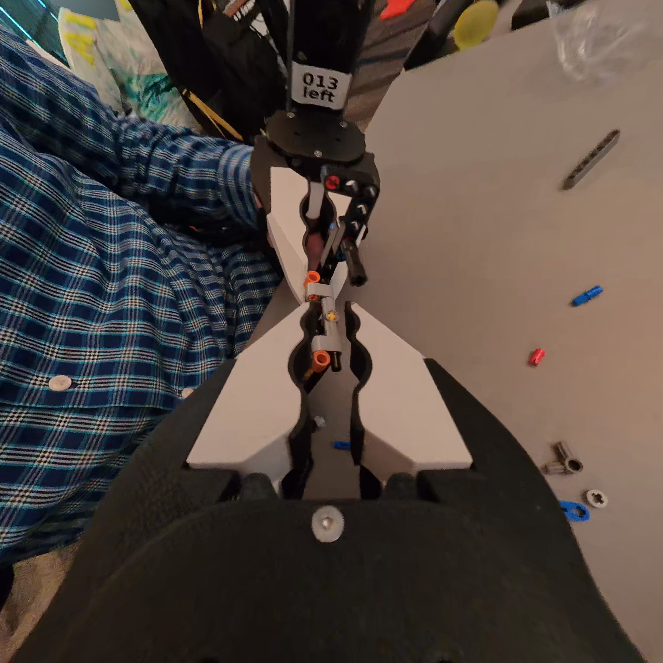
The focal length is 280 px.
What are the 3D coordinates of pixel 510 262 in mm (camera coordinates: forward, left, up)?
(213, -137, 53)

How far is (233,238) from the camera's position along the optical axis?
0.36 meters

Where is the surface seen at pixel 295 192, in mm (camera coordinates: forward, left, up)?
(183, 24, 91)

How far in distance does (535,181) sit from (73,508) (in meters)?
0.43

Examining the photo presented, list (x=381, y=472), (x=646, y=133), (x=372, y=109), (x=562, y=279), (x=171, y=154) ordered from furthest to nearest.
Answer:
1. (x=372, y=109)
2. (x=171, y=154)
3. (x=646, y=133)
4. (x=562, y=279)
5. (x=381, y=472)

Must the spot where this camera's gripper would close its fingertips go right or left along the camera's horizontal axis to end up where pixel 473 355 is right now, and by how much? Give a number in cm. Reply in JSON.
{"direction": "right", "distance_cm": 9.8}

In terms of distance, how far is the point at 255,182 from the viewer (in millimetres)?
180

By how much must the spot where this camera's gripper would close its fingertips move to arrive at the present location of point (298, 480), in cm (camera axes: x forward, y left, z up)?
(5.4, 2.5, -12.5)

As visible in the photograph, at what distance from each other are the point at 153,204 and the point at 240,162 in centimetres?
11.5

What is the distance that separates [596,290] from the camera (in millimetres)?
173

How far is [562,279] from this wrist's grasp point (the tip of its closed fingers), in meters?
0.16

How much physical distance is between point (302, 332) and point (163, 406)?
15.9 centimetres

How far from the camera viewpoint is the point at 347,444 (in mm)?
199

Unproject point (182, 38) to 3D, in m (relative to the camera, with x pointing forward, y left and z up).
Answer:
(1.050, 0.561, 1.104)

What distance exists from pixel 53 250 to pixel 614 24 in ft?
1.76

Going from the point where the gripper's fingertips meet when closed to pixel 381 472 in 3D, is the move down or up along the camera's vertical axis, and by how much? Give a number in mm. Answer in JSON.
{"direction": "down", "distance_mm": 51}

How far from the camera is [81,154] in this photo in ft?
0.86

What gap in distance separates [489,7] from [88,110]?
1.659ft

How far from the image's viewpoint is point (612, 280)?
0.579 ft

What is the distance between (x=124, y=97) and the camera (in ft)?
4.03

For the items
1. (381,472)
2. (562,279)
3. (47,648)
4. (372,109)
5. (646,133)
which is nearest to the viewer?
(47,648)

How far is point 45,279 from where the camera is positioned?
182 mm

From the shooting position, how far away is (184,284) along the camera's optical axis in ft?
0.83

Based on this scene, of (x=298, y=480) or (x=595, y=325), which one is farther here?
(x=298, y=480)

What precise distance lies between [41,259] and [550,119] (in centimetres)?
42.9

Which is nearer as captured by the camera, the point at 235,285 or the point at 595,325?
the point at 595,325
